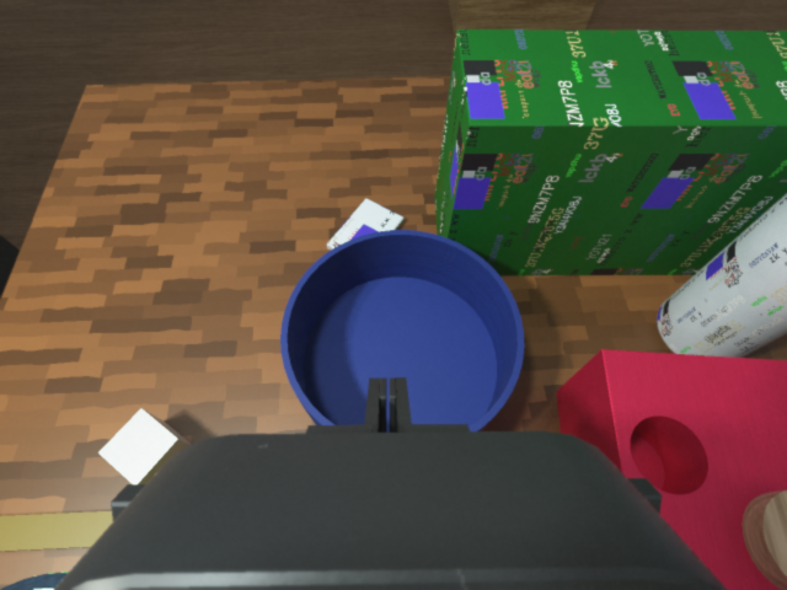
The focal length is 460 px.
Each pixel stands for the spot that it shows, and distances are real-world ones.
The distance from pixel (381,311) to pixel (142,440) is 154 mm.
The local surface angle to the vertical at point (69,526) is 90 deg.
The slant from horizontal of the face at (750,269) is 90 deg.
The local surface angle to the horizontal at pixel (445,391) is 0 deg.
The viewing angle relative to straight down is 29 deg.
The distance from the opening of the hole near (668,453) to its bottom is 36 mm.
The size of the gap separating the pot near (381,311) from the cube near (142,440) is 65 mm.
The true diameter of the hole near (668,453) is 33 mm.
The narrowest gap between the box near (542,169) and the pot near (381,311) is 4 mm.
